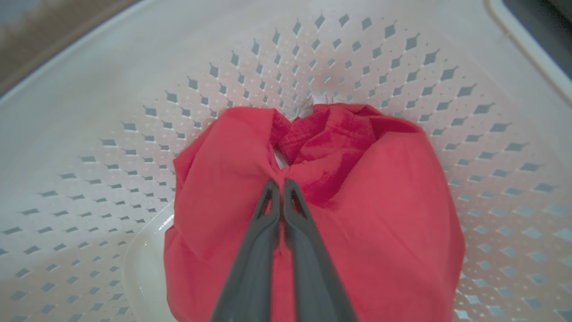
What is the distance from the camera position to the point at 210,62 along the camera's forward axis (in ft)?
0.359

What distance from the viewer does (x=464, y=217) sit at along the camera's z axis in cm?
13.9

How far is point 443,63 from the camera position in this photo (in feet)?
0.321

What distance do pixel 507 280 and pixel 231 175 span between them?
0.172 m

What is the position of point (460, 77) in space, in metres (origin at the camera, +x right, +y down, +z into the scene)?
(0.079, -0.036, 0.096)

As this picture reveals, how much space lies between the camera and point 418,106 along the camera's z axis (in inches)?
4.87

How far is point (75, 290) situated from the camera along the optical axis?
0.497ft

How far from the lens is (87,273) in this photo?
16.3cm

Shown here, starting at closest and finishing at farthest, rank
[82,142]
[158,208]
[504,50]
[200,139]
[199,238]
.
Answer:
[504,50], [82,142], [199,238], [200,139], [158,208]

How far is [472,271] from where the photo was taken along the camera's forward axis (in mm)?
142

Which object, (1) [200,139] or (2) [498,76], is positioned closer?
(2) [498,76]

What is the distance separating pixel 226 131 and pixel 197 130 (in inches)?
1.26

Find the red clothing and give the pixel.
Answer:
[380, 201]

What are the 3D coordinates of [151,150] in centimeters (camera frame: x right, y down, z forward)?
(-8.6, -0.4, 13.7)

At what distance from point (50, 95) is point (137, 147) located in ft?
0.190

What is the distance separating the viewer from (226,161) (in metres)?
0.124

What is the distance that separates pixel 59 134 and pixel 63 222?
76mm

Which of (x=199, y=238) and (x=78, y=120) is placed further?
(x=199, y=238)
